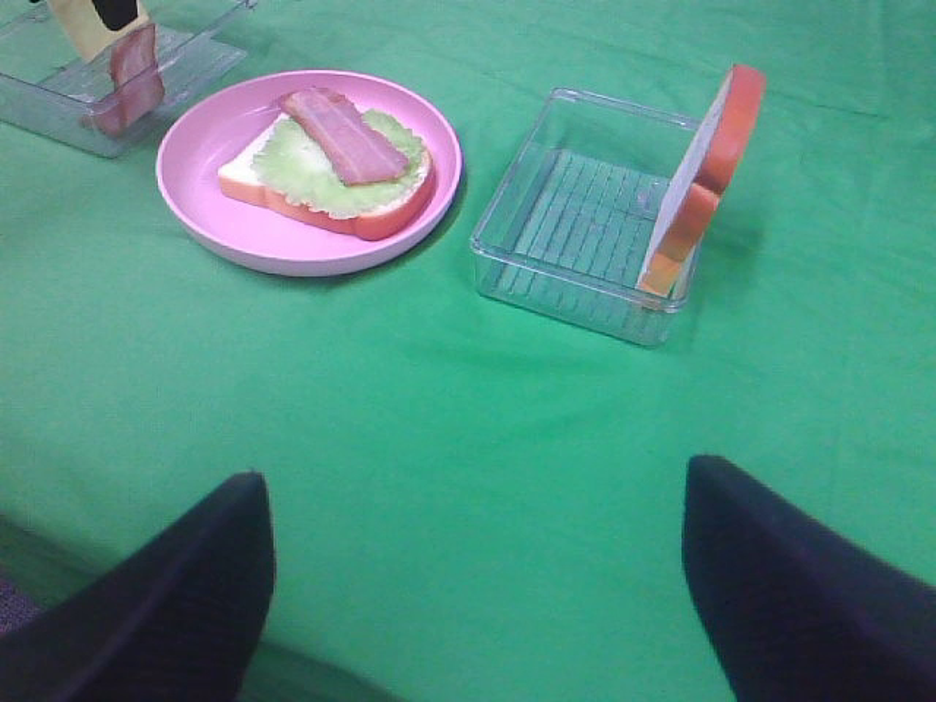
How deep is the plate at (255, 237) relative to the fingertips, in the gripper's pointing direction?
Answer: 37.9 centimeters.
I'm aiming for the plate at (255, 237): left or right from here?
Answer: Left.
